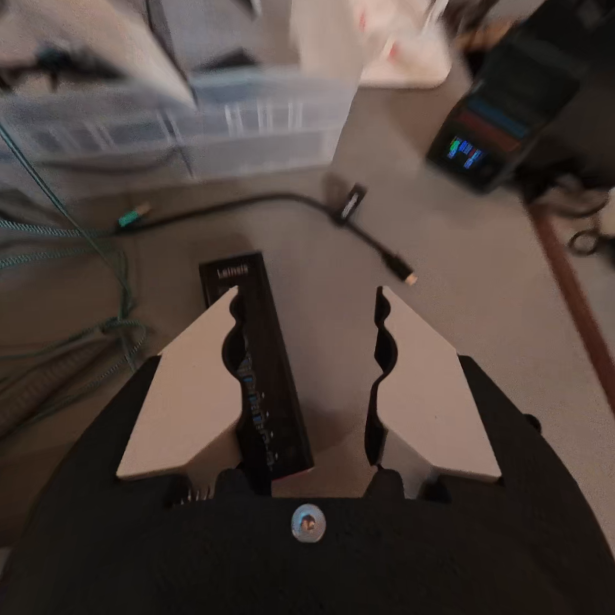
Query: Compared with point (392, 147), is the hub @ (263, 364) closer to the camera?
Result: Yep.
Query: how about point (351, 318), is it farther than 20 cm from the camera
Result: Yep.
